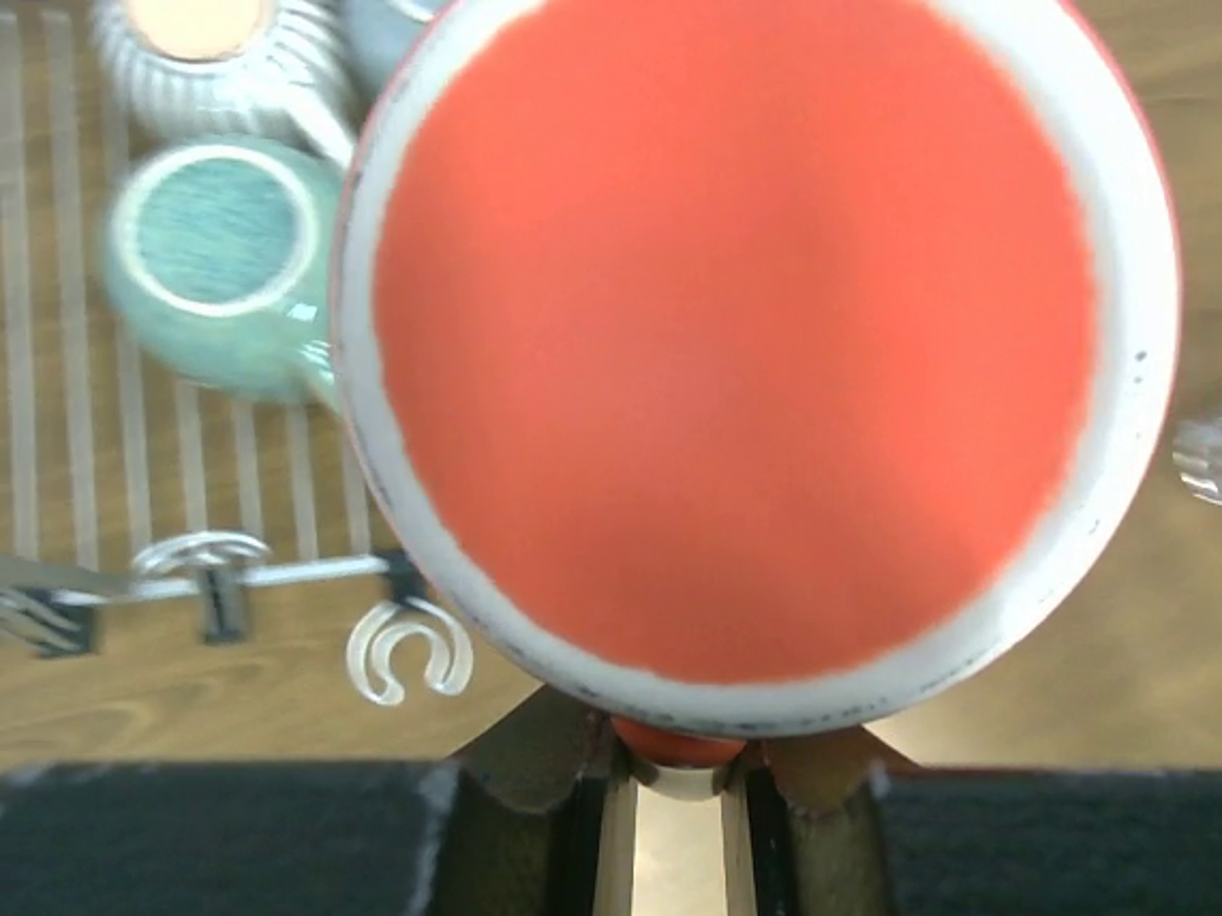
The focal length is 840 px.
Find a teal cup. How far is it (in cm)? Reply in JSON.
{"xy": [215, 268], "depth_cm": 32.2}
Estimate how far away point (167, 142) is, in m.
0.362
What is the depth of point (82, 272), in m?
0.422
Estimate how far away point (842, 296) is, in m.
0.082
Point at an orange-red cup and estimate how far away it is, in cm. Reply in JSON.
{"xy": [750, 343], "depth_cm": 8.3}
